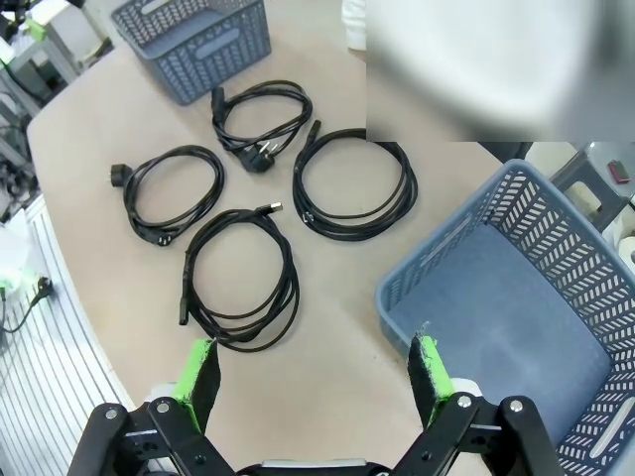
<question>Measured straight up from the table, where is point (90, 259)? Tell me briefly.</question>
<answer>Its height is 0.000 metres.</answer>
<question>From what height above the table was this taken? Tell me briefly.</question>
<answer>It's 0.418 metres up.</answer>
